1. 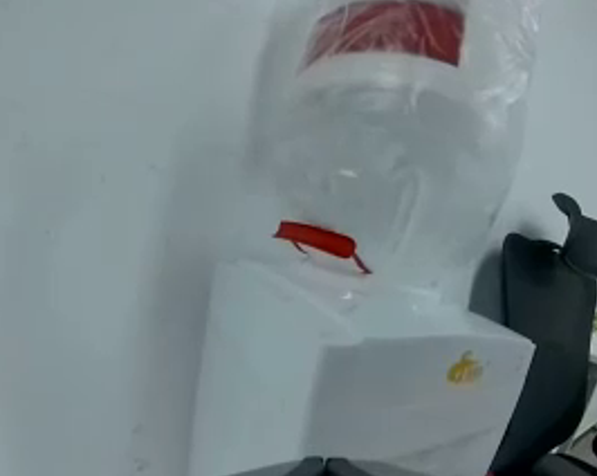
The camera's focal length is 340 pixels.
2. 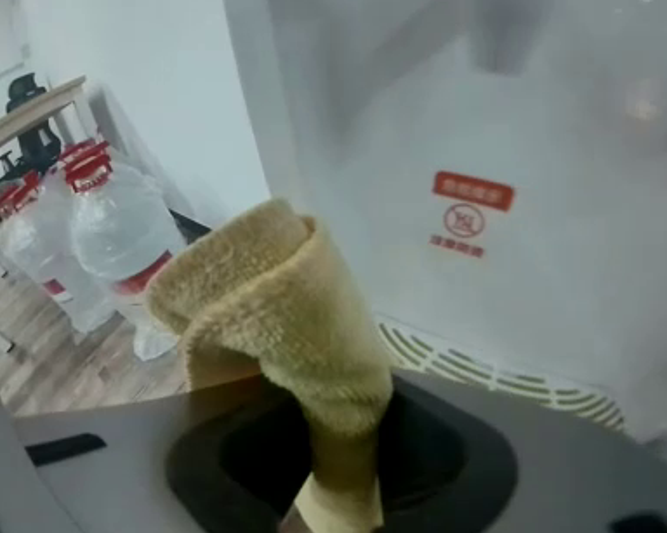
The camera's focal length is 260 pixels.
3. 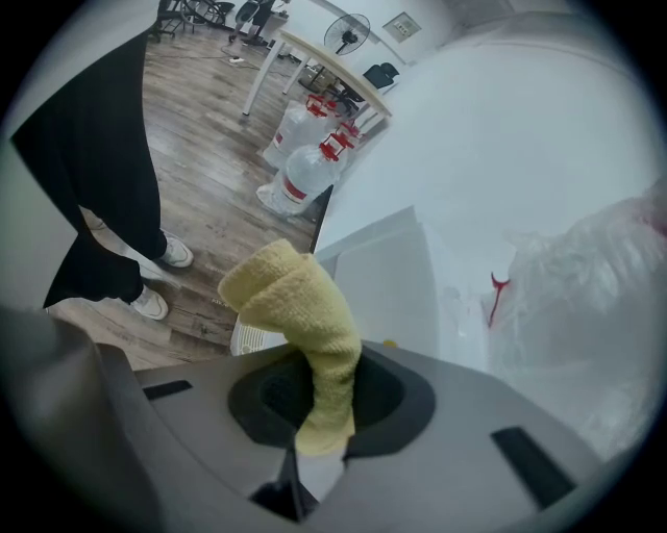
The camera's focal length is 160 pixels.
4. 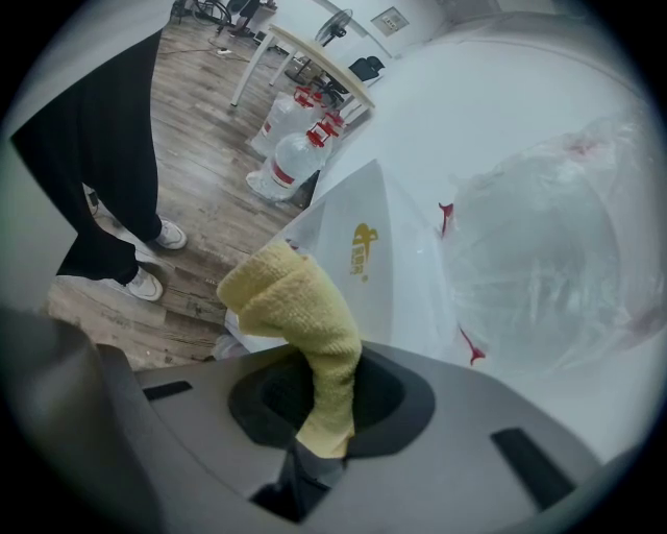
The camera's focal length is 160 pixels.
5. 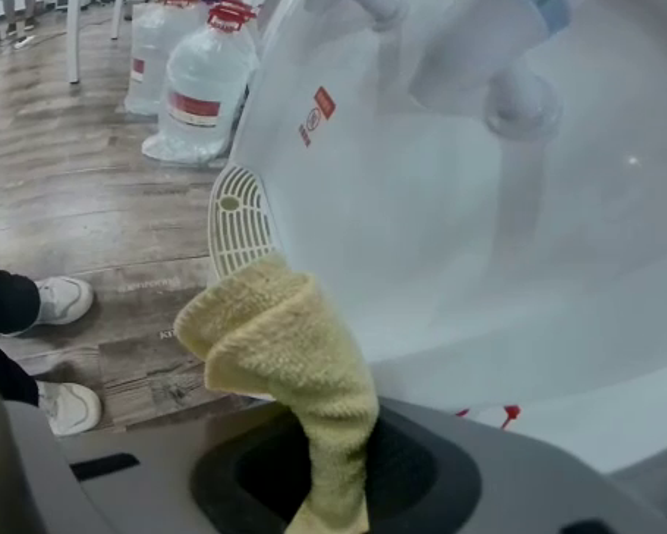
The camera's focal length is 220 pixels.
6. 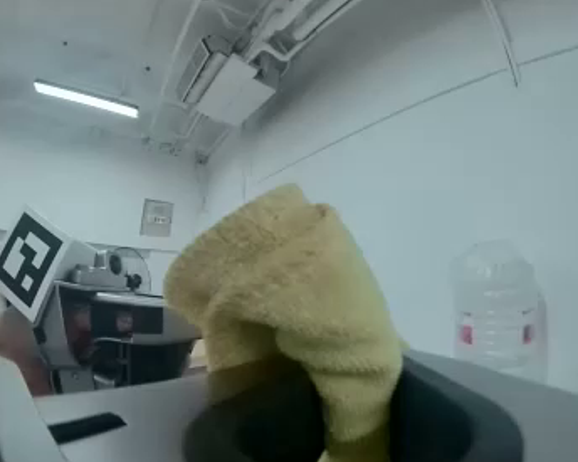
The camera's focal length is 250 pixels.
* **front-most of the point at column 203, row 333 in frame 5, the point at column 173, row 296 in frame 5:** the point at column 203, row 333 in frame 5
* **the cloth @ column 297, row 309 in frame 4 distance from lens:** 73 mm
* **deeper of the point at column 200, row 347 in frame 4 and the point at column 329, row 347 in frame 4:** the point at column 200, row 347 in frame 4
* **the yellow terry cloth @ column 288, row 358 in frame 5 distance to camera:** 70 mm
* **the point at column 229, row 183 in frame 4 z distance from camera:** 800 mm
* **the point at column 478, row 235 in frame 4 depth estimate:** 129 mm
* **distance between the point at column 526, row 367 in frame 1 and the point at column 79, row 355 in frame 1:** 522 mm
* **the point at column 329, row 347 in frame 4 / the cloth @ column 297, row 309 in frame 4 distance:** 26 mm
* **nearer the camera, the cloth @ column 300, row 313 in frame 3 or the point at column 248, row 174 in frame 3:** the cloth @ column 300, row 313 in frame 3
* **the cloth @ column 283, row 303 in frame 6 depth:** 75 mm
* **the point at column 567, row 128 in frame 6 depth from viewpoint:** 517 mm
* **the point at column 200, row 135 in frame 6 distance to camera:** 3370 mm
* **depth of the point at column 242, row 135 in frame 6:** 2967 mm
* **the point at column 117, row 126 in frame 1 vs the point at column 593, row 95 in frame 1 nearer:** the point at column 117, row 126 in frame 1
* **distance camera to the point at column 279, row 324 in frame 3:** 73 mm
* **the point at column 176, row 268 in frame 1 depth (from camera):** 406 mm
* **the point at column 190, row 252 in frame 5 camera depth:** 592 mm
